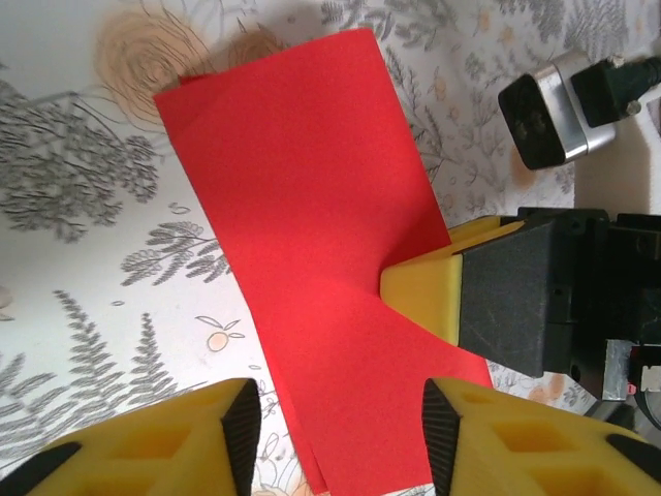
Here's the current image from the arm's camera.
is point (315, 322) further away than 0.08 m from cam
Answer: yep
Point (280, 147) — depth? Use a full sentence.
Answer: The camera sees point (280, 147) at a depth of 0.159 m.
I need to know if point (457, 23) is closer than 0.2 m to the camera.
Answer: nope
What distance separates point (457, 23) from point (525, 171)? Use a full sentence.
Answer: Measured point to point, point (457, 23) and point (525, 171) are 0.122 m apart.
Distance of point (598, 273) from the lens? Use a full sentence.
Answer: Point (598, 273) lies at roughly 0.150 m from the camera.
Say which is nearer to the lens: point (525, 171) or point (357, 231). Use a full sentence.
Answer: For point (525, 171) versus point (357, 231), closer to the camera is point (357, 231).
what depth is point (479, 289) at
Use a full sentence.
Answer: The distance between the camera and point (479, 289) comes out to 0.149 m.
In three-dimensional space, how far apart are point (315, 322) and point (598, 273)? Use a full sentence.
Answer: The 3D distance between point (315, 322) and point (598, 273) comes to 0.112 m.
